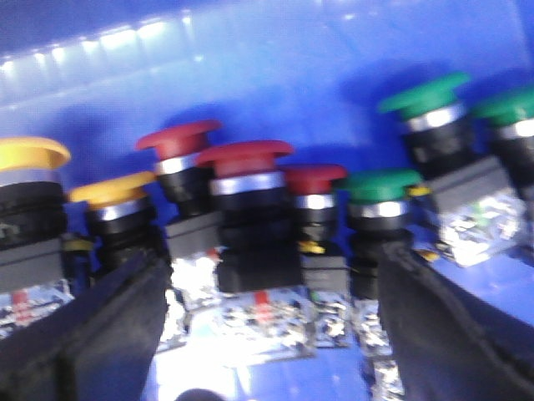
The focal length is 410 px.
gripper opening for the yellow button at pixel (115, 191) (inches): 0.4
the yellow button at pixel (115, 191) depth (inches): 6.5
